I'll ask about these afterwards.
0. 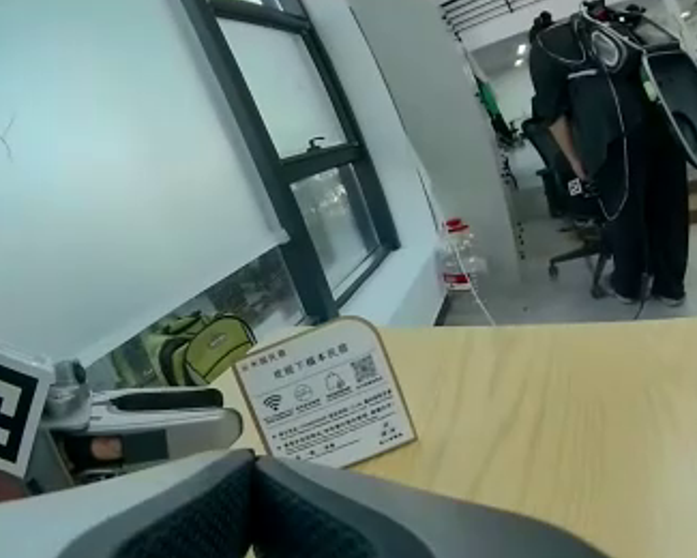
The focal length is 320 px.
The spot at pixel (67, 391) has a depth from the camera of 15.7 cm.
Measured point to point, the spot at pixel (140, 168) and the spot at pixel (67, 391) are 88.6 cm apart.
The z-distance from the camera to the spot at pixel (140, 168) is 81.2 cm.
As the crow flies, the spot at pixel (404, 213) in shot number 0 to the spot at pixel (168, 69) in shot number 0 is 145.9 cm.
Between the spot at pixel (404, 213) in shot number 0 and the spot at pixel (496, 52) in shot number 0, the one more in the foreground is the spot at pixel (404, 213) in shot number 0.
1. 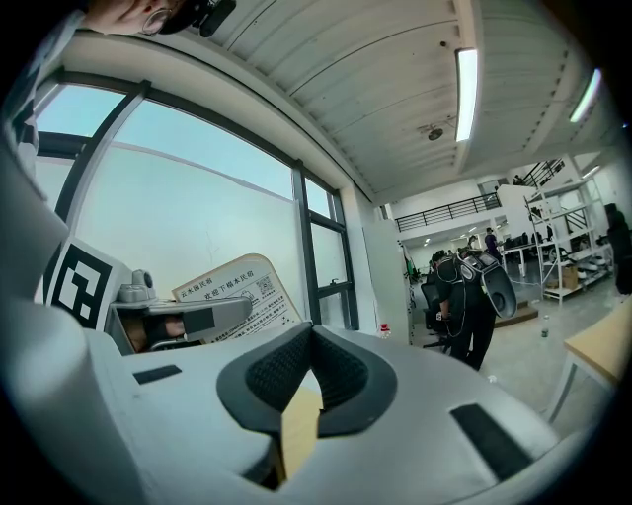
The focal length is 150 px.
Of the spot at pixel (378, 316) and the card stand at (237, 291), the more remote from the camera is the spot at pixel (378, 316).
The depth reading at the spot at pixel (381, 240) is 186.3 cm.
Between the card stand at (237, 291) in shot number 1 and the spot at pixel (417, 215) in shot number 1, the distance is 810.2 cm.
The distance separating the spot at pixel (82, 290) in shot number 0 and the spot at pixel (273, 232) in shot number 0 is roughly 74.9 cm.
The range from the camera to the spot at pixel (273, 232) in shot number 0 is 125.2 cm.
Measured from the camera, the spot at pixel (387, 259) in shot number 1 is 179.2 cm away.
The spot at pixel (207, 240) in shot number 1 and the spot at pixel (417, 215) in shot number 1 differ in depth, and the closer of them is the spot at pixel (207, 240) in shot number 1.
